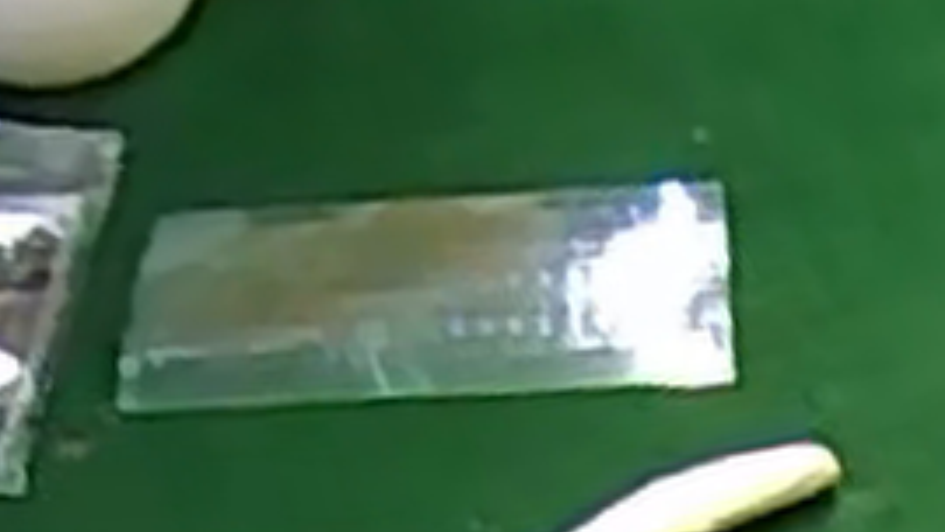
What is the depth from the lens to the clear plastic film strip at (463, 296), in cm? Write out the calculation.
Opposite edges: (130, 308), (730, 284)
Physical size across the line of sight ≈ 11.1 cm
Size in the image = √((730 − 130)² + (308 − 284)²) = 600 px
Focal length ≈ 2750 px
Distance from the camera = focal length × physical size ÷ size in the image = 2750 × 11.1 ÷ 600 = 50.9 cm
